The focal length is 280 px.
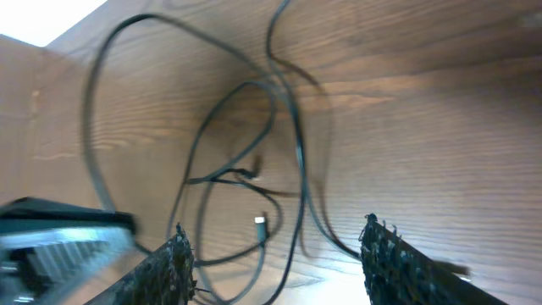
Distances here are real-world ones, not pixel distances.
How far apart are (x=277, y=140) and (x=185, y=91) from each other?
18.9cm

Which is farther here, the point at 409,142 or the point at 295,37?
the point at 295,37

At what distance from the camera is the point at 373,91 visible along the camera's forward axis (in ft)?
0.888

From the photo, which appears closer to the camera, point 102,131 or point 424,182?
point 424,182

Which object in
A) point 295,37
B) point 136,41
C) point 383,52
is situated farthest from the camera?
point 136,41

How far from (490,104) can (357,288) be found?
19.7cm

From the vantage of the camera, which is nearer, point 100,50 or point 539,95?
point 539,95

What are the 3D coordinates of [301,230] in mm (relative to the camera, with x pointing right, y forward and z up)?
(36, 300, -87)

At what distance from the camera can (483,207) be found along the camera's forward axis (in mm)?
215

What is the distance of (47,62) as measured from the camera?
2.547 ft

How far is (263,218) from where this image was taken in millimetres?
328

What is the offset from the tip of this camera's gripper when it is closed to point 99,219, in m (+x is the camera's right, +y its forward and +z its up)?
(-0.108, 0.080, -0.009)

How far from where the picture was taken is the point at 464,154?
0.737ft

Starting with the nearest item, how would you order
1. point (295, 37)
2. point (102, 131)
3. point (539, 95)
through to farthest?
1. point (539, 95)
2. point (295, 37)
3. point (102, 131)

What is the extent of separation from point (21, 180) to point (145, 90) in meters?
0.579

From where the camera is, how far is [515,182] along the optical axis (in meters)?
0.206

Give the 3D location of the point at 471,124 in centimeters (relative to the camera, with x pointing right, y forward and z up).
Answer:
(16.7, 22.4, 2.2)

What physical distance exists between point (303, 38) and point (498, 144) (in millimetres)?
216

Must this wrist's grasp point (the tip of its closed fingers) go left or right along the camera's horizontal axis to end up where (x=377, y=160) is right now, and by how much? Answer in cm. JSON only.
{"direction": "right", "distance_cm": 10.4}

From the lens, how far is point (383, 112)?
264mm

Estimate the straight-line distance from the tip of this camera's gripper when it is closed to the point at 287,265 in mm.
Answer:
230

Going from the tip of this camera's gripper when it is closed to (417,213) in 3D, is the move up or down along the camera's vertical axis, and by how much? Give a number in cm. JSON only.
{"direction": "down", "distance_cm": 2.0}

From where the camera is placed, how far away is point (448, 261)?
22.4cm

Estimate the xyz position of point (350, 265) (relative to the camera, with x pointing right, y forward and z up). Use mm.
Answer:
(80, 267, -112)

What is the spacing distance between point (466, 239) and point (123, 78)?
58.6 cm

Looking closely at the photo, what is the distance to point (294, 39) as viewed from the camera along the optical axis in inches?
12.85

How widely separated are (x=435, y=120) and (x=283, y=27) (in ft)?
0.670
